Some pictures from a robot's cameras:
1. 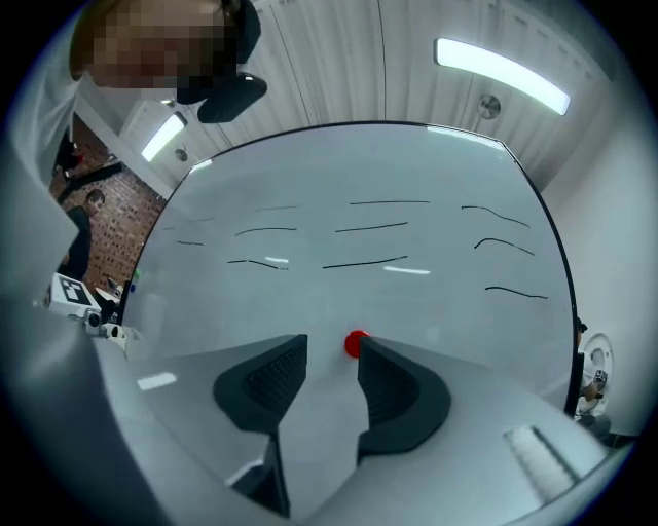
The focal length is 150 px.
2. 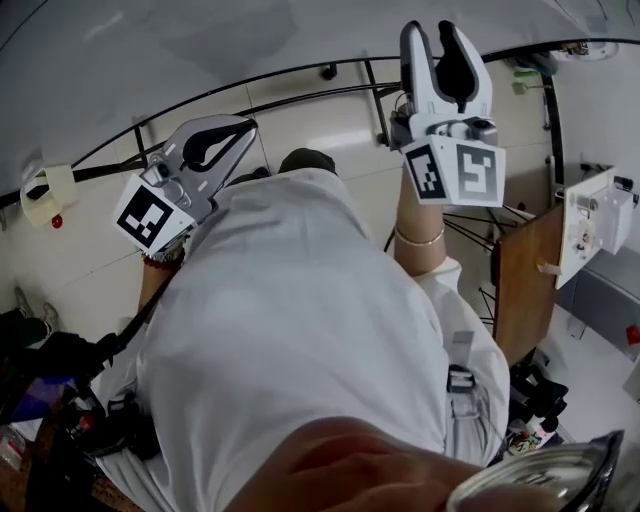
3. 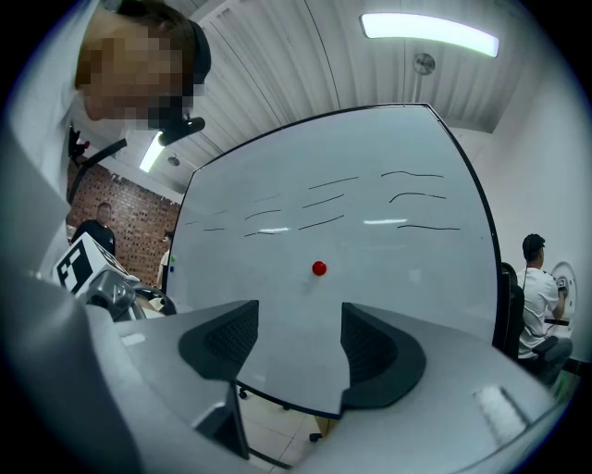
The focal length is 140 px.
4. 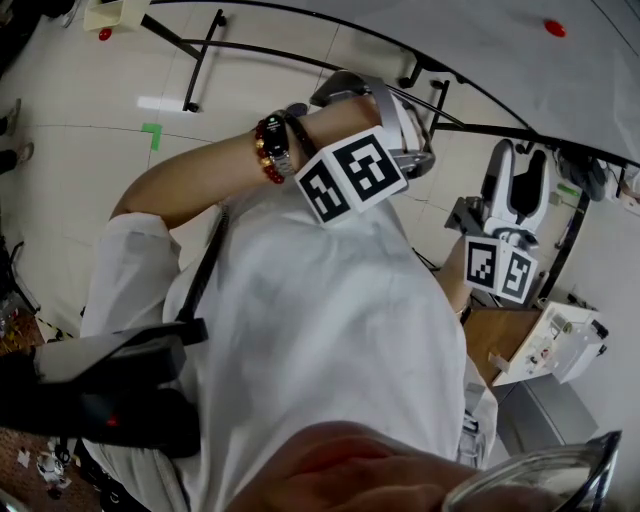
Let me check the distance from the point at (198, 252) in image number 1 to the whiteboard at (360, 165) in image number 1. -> 37.8 cm
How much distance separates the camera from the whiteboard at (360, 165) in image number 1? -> 28.2 cm
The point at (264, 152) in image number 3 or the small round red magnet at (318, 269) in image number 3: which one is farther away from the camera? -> the point at (264, 152) in image number 3
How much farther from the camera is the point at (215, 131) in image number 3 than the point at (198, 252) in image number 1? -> 135.4 cm
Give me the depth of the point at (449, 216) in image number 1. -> 20.3 cm
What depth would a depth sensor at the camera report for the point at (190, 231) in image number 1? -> 30.7 cm
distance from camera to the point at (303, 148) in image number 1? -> 35.2 cm
